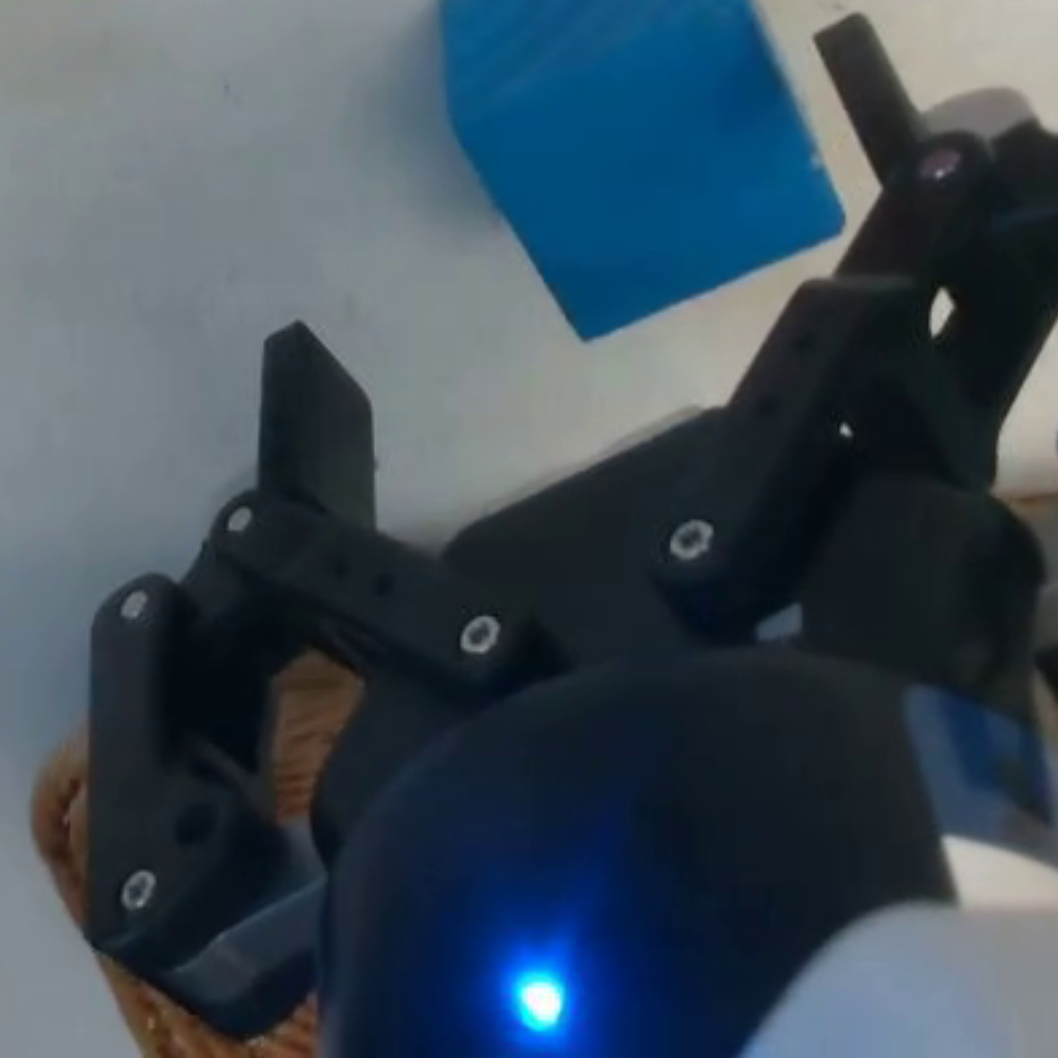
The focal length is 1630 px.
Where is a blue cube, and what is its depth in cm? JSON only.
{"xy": [625, 114], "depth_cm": 25.2}
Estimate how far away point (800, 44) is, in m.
0.300
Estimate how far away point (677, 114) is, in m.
0.252
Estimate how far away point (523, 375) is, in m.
0.350
